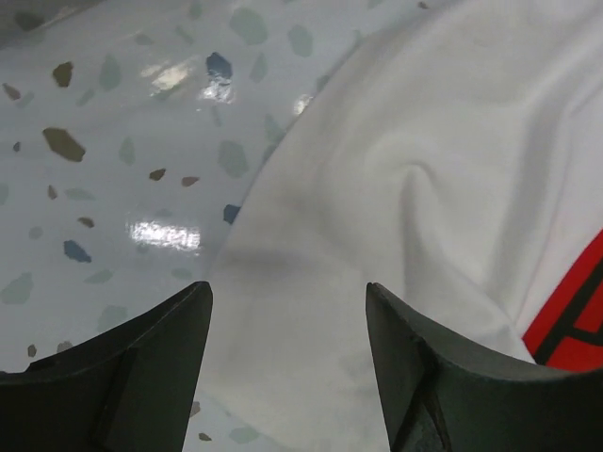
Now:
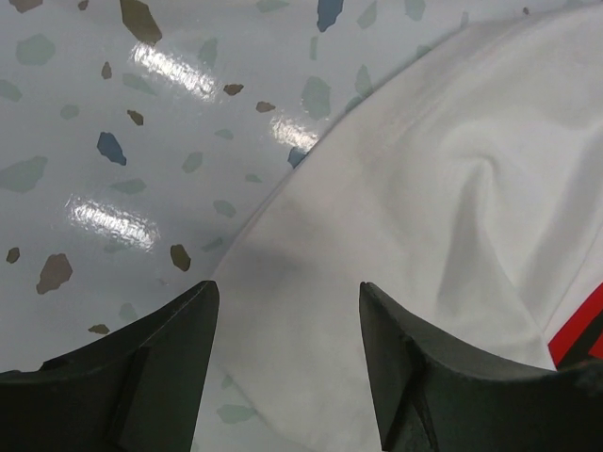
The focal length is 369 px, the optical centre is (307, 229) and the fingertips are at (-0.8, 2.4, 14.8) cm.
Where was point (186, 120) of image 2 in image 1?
[127, 211]
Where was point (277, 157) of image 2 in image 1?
[214, 220]
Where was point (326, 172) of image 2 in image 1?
[261, 219]
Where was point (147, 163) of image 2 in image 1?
[108, 255]
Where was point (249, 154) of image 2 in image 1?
[189, 224]
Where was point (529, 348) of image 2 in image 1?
[498, 340]
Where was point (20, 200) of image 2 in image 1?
[23, 308]
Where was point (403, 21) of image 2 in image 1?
[295, 61]
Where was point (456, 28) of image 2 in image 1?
[350, 49]
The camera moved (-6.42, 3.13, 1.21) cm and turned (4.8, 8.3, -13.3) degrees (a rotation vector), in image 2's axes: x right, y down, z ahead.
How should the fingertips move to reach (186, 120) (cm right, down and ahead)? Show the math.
In image 1: (127, 211)
Lens distortion: small
Without the rotation = (127, 211) rotated by (-4.8, -8.3, 13.3) degrees = (63, 191)
Disparity in x = 63 - 186 = -123 px
Pixels from centre = 63 - 307 = -244 px
Depth = (focal length * move right - pixels from centre * move ahead) / disparity = (369 * (-6.42) - (-244) * 1.21) / (-123) = (-2368.98 - (-295.24)) / (-123) = -2073.74 / (-123) = 16.9 cm
Right of the camera = (x - centre x) * depth / focal length = (186 - 307) * 16.9 / 369 = -5.5 cm
Down from the camera = (y - centre y) * depth / focal length = (120 - 229) * 16.9 / 369 = -5.0 cm
Offset = (right, down, depth) - fingertips = (-5.5, -5.0, 16.9) - (-0.8, 2.4, 14.8) = (-4.7, -7.4, 2.1) cm
Would closing now pinch that exact spot? no
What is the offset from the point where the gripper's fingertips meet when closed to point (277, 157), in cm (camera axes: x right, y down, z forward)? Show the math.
In image 1: (214, 220)
Lens distortion: small
Without the rotation = (214, 220) rotated by (-4.8, -8.3, 13.3) degrees = (156, 222)
Disparity in x = 156 - 277 = -121 px
Pixels from centre = 156 - 307 = -151 px
Depth = (focal length * move right - pixels from centre * move ahead) / disparity = (369 * (-6.42) - (-151) * 1.21) / (-121) = (-2368.98 - (-182.71)) / (-121) = -2186.27 / (-121) = 18.1 cm
Right of the camera = (x - centre x) * depth / focal length = (277 - 307) * 18.1 / 369 = -1.5 cm
Down from the camera = (y - centre y) * depth / focal length = (157 - 229) * 18.1 / 369 = -3.5 cm
Offset = (right, down, depth) - fingertips = (-1.5, -3.5, 18.1) - (-0.8, 2.4, 14.8) = (-0.7, -5.9, 3.3) cm
Would closing now pinch that exact spot? no
